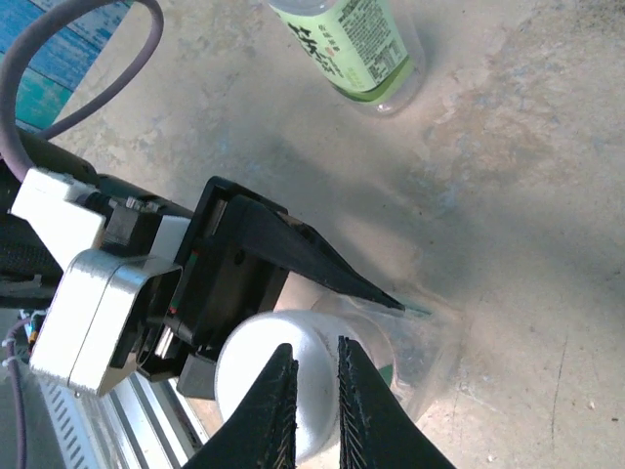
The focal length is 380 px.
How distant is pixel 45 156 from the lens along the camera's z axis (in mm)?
170

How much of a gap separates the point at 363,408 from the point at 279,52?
37.2 centimetres

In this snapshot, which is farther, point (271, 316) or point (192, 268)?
point (192, 268)

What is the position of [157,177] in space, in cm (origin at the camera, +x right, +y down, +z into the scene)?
(-16.6, -5.9, 41.0)

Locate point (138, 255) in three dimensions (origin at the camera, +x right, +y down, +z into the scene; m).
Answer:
(-0.061, 0.008, 0.132)

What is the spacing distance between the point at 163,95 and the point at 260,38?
13.8 centimetres

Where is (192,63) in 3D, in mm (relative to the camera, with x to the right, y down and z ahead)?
(-136, -191, 432)

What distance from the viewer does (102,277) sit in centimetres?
11.2

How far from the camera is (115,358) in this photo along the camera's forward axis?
115mm

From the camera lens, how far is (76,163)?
0.614ft

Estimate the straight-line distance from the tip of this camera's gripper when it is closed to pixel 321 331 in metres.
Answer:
0.008

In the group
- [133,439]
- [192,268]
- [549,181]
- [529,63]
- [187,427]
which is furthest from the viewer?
[133,439]

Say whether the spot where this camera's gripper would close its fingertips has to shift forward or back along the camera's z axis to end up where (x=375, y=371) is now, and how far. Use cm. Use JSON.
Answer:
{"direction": "back", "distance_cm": 2.0}

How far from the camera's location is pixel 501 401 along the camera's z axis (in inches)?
8.44

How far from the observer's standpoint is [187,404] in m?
0.318

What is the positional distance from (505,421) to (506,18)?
0.874 ft

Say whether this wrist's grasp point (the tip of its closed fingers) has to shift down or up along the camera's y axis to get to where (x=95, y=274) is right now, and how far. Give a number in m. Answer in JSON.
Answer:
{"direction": "up", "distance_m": 0.020}

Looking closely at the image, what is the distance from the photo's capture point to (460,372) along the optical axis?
0.228 meters

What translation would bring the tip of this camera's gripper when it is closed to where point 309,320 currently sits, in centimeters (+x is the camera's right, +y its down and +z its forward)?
(-0.2, -0.9, 0.5)

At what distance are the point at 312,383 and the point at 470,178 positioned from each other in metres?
0.205

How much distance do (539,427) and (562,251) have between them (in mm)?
98

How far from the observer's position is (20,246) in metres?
0.173

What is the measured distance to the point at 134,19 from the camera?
0.522 m

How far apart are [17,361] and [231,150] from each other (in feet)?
1.190

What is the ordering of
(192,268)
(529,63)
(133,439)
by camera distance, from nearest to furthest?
1. (192,268)
2. (529,63)
3. (133,439)

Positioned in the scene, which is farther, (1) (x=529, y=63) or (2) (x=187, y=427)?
(2) (x=187, y=427)
